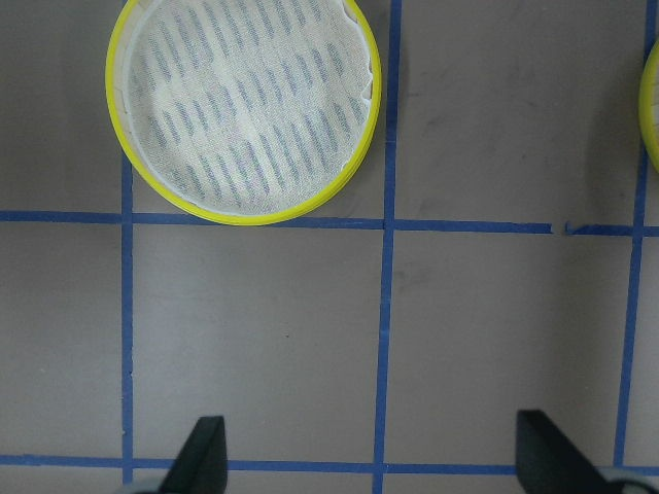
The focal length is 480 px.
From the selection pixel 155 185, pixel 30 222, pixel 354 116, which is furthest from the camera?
pixel 30 222

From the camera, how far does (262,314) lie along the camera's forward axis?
454mm

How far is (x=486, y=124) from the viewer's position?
0.442 m

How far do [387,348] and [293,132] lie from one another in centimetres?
22.0

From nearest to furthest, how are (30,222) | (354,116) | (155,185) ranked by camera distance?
(155,185) < (354,116) < (30,222)

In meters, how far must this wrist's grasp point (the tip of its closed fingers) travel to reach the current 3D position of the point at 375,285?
0.295

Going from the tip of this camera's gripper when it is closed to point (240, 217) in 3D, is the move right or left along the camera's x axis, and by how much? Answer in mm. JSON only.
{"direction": "left", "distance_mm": 89}

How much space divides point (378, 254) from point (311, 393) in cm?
15.0

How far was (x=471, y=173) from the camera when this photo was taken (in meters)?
0.445

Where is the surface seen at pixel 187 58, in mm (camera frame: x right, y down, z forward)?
(-127, -159, 407)

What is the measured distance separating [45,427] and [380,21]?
1.641 ft

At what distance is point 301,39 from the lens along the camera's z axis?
1.336 ft

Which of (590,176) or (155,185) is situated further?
(590,176)

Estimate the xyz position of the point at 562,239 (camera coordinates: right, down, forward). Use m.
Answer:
(0.216, -0.004, 0.452)

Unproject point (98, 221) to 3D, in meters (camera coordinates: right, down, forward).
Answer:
(-0.222, -0.021, 0.444)

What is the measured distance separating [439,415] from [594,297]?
188 mm

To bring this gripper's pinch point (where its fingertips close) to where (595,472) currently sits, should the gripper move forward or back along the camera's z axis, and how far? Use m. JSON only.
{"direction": "back", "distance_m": 0.048}

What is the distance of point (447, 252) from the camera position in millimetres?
451

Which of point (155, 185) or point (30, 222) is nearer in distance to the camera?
point (155, 185)

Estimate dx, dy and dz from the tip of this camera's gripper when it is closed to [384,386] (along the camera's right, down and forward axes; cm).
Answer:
(3.7, 7.8, 30.2)

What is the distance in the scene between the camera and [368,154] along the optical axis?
44.2 centimetres

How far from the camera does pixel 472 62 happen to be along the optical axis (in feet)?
1.432

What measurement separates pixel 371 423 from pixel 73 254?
0.326 m

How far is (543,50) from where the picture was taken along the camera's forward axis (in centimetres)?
43.7

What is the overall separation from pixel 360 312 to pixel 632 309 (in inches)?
10.36

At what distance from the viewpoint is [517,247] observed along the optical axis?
452 millimetres

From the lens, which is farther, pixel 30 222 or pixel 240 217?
pixel 30 222
